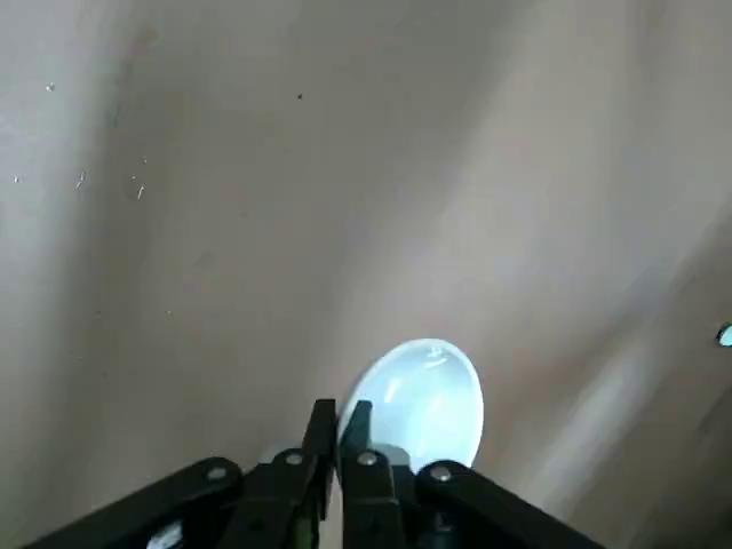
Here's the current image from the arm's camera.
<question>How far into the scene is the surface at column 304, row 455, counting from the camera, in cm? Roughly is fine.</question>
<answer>about 11 cm</answer>
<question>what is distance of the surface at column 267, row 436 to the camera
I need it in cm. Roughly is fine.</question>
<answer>about 46 cm</answer>
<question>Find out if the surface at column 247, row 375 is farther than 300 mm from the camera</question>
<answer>yes</answer>
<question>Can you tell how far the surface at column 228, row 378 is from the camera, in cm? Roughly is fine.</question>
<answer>about 41 cm</answer>
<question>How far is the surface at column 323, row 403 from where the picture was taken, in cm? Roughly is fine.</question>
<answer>about 15 cm</answer>
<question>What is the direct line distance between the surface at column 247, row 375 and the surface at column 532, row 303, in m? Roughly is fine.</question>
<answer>about 0.33 m</answer>
